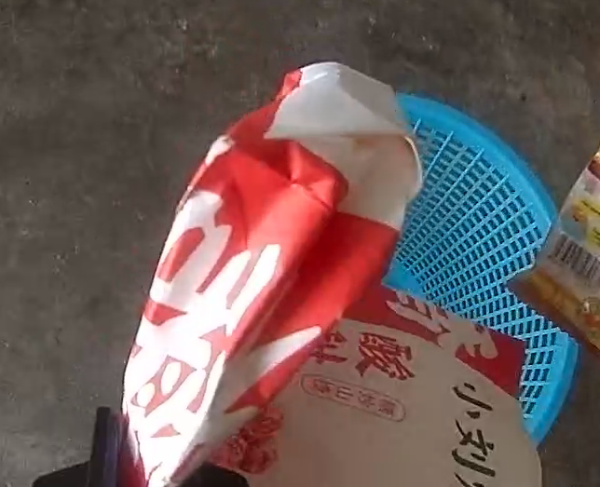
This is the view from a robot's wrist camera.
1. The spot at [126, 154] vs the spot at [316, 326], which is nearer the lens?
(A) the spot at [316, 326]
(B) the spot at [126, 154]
A
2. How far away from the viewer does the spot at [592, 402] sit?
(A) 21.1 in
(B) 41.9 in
A
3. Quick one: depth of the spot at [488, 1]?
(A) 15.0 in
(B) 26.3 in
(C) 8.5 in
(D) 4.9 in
B
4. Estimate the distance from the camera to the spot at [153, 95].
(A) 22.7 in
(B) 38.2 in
A
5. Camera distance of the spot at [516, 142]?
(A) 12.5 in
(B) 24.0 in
B
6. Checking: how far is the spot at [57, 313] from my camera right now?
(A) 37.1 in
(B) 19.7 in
B
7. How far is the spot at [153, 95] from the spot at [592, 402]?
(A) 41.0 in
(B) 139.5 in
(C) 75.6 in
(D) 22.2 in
D
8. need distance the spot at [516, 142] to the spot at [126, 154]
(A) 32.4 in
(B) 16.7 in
B
